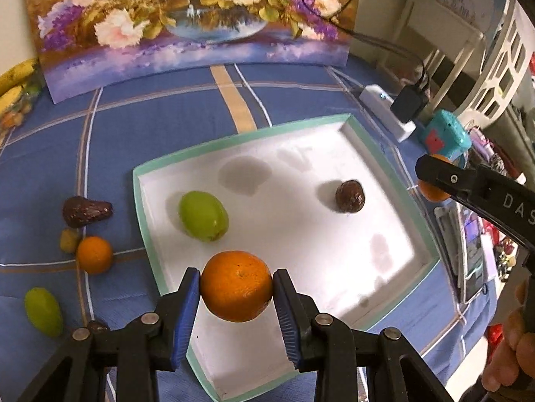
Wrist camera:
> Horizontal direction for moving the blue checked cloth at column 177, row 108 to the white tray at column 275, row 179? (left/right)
right
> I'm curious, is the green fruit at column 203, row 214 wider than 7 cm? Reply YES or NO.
NO
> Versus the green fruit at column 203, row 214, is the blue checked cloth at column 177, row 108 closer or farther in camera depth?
farther
